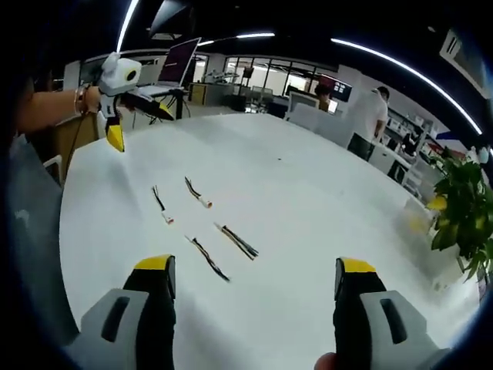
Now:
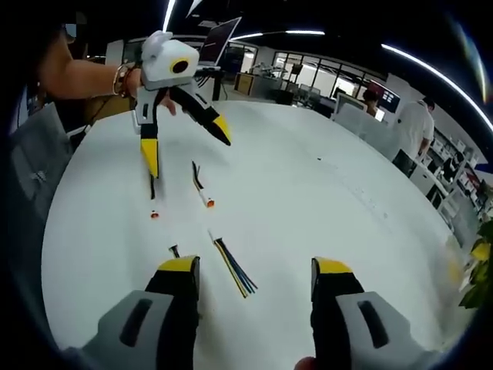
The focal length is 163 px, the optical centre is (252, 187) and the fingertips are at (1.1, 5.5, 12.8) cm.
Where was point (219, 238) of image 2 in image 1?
[223, 226]
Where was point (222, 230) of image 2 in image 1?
[226, 221]
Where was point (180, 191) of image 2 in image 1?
[183, 201]
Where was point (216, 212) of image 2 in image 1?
[216, 210]
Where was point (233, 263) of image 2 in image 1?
[238, 240]
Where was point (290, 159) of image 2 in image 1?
[259, 163]
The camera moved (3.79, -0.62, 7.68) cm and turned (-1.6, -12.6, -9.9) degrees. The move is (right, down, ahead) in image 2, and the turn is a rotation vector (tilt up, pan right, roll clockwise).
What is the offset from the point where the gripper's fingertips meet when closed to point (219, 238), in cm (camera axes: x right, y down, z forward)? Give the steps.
Same point in image 1: (223, 226)
Lens distortion: small
With the camera's turn undone = (223, 226) rotated by (1.6, 12.6, 9.9) degrees = (253, 218)
Disparity in x = 253 - 219 = 34 px
Pixels from centre = 253 - 252 = 1 px
Depth = (focal length * move right - pixels from centre * move ahead) / disparity = (163 * 3.79 - 1 * 7.68) / 34 = (617.77 - 7.68) / 34 = 610.09 / 34 = 17.9 cm
Right of the camera ~ -3.8 cm
Down from the camera ~ 5.9 cm
Offset = (right, down, depth) - fingertips = (-3.8, 5.9, 17.9) - (1.1, 5.5, 12.8) = (-4.9, 0.4, 5.1) cm
If I closed now, would that point be between the fingertips? no
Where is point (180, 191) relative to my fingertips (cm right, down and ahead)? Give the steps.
Same point in image 1: (183, 201)
Lens distortion: small
With the camera's turn undone = (183, 201) rotated by (1.6, 12.6, 9.9) degrees = (221, 187)
Disparity in x = 221 - 180 = 41 px
Pixels from centre = 221 - 252 = -31 px
Depth = (focal length * move right - pixels from centre * move ahead) / disparity = (163 * 3.79 - (-31) * 7.68) / 41 = (617.77 - (-238.08)) / 41 = 855.85 / 41 = 20.9 cm
Right of the camera ~ -9.9 cm
Down from the camera ~ 0.6 cm
Offset = (right, down, depth) - fingertips = (-9.9, 0.6, 20.9) - (1.1, 5.5, 12.8) = (-11.0, -4.9, 8.1) cm
If I closed now, would that point be between the fingertips? no
